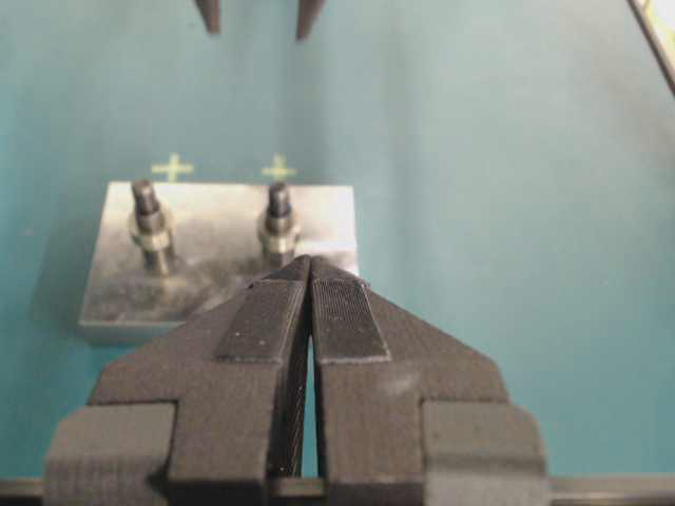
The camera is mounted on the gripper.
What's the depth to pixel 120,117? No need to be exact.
around 46 cm
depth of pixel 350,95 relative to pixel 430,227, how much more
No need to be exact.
around 7 cm
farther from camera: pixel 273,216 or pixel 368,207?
pixel 368,207
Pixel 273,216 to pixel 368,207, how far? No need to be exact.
around 10 cm
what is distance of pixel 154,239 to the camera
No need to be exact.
around 35 cm
